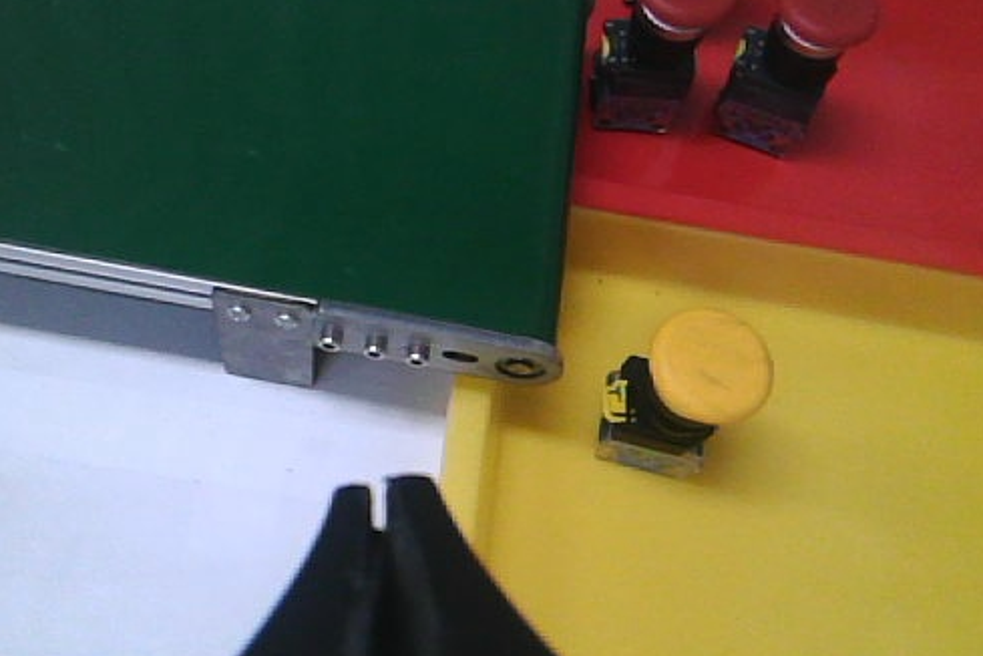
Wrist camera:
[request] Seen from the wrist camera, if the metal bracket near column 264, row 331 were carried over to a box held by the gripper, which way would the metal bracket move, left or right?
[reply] Right.
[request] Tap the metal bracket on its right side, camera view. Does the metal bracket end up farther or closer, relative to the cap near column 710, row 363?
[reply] Farther.
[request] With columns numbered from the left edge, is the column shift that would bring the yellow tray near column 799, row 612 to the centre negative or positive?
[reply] Negative.
